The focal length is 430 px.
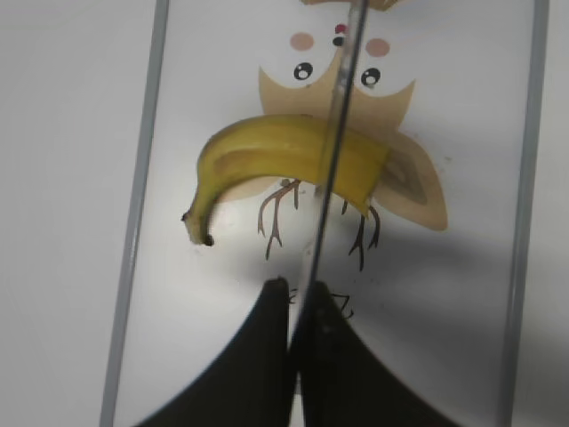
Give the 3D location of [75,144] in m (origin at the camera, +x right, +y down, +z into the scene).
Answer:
(-0.128, -0.034, 0.266)

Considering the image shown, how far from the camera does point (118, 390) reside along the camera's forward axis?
0.258 metres

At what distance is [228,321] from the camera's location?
0.253m

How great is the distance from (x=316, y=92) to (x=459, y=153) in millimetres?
88

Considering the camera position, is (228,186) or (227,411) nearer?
(227,411)

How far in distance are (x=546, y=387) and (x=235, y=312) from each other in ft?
0.579

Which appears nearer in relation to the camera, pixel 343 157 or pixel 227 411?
pixel 227 411

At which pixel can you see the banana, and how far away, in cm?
(267,151), 21.8 cm

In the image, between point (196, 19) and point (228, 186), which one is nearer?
point (228, 186)

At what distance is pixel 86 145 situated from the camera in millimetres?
265

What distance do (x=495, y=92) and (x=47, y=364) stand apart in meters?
0.305

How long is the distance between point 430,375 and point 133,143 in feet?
0.710

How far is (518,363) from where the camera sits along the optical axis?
24.2cm

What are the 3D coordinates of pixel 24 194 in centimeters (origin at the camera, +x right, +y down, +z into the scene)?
(-16.0, -0.4, 26.8)

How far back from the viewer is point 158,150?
25.8 cm

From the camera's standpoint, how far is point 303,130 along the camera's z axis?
21.8cm

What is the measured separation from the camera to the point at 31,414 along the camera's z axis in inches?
10.44

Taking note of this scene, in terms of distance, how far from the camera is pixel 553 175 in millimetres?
243
